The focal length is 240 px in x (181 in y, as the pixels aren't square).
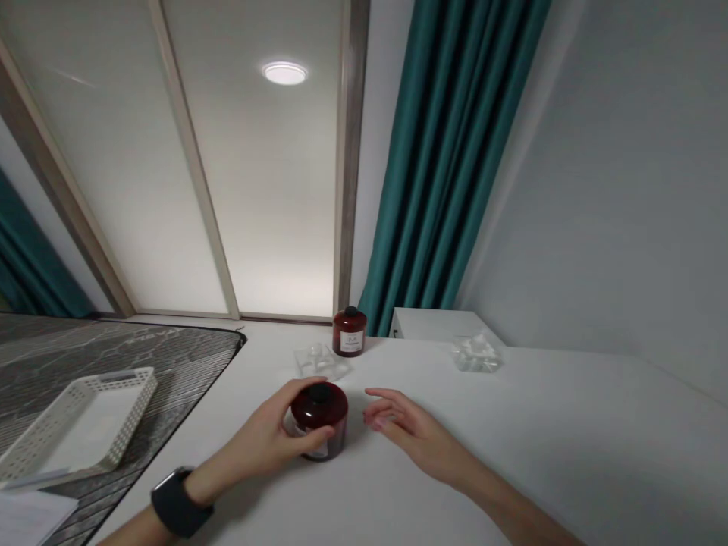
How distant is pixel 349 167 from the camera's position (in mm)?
1106

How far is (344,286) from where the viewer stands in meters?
1.459

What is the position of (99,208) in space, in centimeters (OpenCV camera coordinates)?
(-167.4, -55.1, 130.4)

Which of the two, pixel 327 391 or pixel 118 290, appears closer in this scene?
pixel 327 391

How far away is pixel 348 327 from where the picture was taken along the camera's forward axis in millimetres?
497

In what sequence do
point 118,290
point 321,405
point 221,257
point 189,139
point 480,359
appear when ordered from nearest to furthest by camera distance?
point 321,405 → point 480,359 → point 189,139 → point 221,257 → point 118,290

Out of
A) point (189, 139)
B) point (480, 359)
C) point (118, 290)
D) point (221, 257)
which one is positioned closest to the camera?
point (480, 359)

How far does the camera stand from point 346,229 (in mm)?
1269

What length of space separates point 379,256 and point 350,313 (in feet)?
2.517

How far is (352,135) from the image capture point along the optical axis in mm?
1037

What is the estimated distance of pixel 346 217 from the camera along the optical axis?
1.233 m

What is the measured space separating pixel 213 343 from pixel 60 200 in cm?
168.0

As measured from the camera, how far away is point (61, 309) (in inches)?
60.20

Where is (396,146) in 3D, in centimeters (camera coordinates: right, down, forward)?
(12.0, -65.6, 97.0)

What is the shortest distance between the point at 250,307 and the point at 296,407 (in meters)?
1.808

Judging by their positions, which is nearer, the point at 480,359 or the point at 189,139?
the point at 480,359

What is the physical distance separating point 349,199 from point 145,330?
1161 millimetres

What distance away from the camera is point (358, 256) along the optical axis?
1.313 metres

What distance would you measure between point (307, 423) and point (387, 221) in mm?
1023

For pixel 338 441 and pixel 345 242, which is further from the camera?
pixel 345 242

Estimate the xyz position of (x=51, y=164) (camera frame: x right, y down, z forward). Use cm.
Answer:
(-178.2, -83.1, 114.2)

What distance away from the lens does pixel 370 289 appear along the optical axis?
53.10 inches

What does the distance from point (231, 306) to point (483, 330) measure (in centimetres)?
179.4
